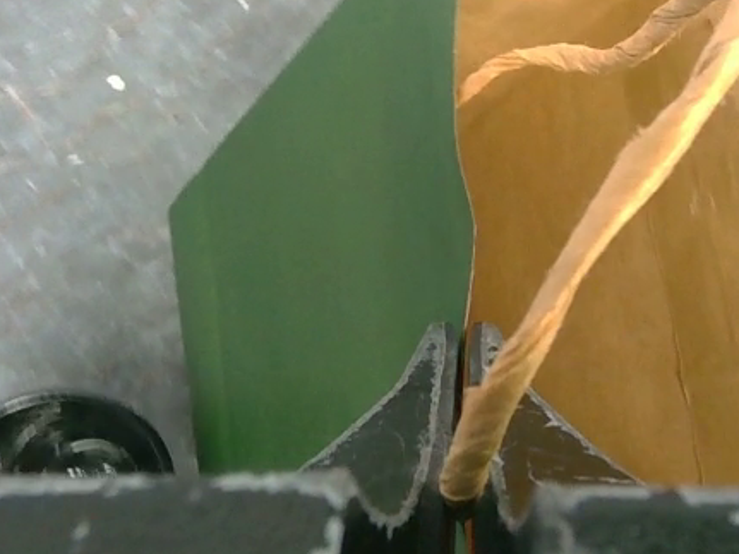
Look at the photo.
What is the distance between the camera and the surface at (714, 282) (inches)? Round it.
Roughly 8 inches.

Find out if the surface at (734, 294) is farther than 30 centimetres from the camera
no

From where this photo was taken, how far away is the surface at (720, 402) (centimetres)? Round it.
Depth: 21 centimetres.

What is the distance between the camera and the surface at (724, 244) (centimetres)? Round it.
Around 21 centimetres.

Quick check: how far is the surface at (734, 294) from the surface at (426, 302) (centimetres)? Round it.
About 10 centimetres, straight-line.

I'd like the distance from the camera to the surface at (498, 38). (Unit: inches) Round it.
Roughly 9 inches.

